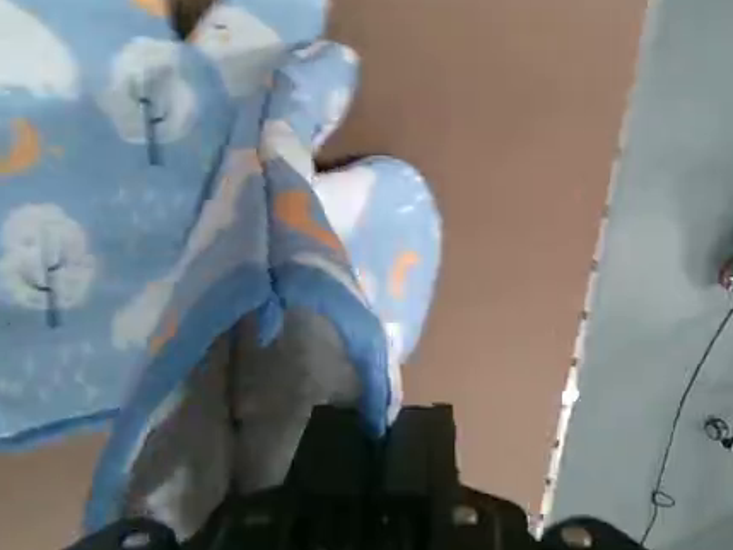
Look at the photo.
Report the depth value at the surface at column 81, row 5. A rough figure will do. 9 inches
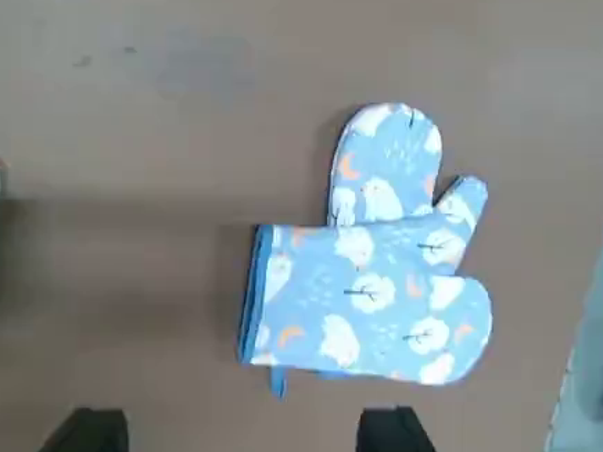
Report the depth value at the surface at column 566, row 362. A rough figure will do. 26 inches
